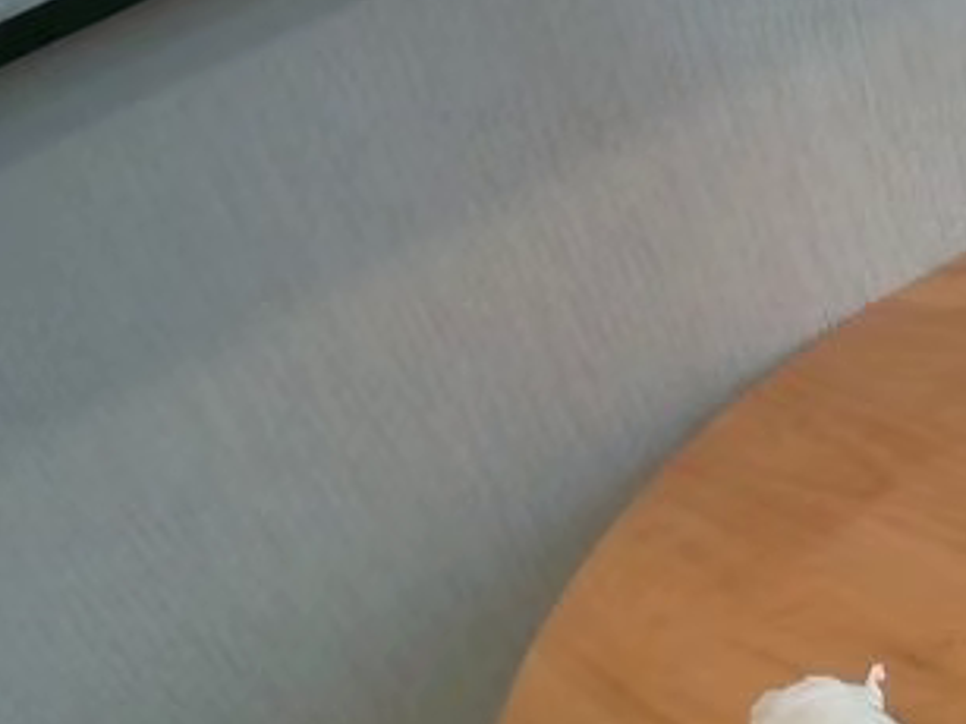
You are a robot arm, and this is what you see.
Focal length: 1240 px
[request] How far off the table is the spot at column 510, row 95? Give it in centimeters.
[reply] 15.6
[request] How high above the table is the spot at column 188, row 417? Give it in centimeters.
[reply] 10.1
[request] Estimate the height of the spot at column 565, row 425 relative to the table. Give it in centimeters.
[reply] 2.0
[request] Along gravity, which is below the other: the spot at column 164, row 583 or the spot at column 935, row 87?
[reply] spot at column 164, row 583
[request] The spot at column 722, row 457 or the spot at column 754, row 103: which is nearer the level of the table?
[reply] spot at column 722, row 457
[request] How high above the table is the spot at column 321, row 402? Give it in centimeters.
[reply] 8.1
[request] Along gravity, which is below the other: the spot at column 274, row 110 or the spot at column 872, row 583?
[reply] spot at column 872, row 583
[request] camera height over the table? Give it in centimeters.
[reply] 25.5
